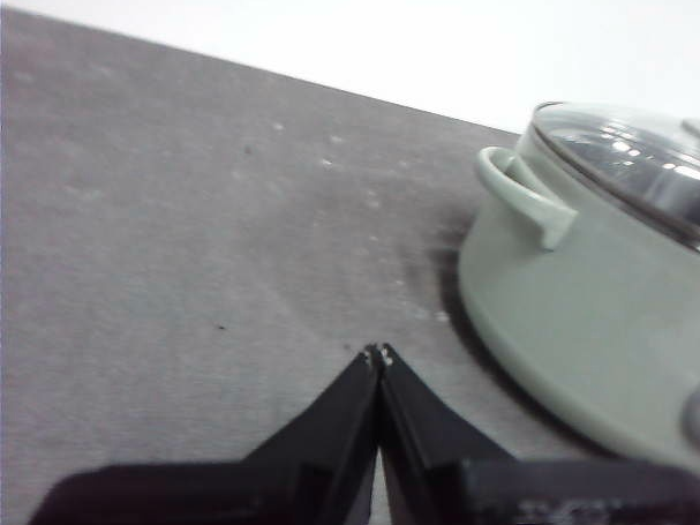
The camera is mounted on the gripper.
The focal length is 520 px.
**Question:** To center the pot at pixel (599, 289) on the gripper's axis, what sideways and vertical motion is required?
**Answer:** You'd move 11.2 cm right and 3.7 cm down.

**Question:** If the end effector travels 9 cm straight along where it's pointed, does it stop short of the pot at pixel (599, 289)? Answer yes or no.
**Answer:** yes

